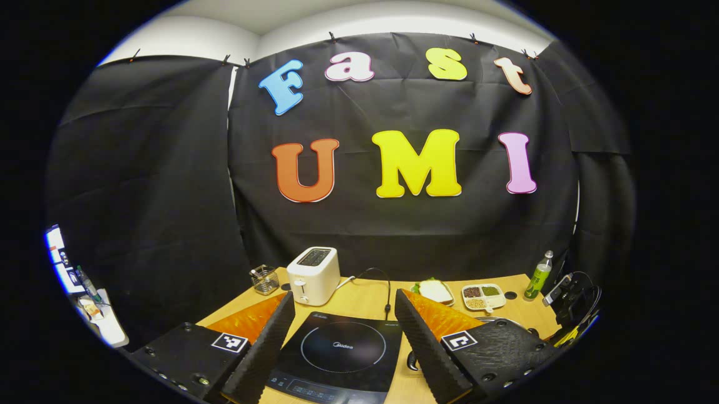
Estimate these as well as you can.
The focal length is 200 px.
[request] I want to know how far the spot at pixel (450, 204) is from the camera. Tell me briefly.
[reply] 739 millimetres from the camera.
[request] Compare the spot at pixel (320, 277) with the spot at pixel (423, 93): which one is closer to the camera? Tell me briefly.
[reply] Looks like the spot at pixel (320, 277).
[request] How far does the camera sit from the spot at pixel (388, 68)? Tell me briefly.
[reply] Roughly 706 millimetres.
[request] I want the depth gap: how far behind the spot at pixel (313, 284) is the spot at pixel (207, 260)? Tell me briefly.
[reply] Approximately 156 millimetres.
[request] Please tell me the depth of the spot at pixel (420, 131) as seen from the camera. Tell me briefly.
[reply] Looks like 741 millimetres.
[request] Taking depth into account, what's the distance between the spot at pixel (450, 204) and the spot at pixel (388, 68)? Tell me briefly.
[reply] Estimated: 729 millimetres.
